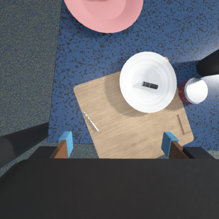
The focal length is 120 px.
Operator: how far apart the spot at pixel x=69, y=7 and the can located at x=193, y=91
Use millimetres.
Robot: 437 millimeters
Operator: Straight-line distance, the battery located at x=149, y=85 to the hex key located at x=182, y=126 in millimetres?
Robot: 185 millimeters
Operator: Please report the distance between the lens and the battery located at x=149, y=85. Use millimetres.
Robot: 367 millimeters
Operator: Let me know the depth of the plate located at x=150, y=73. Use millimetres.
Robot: 382 millimeters
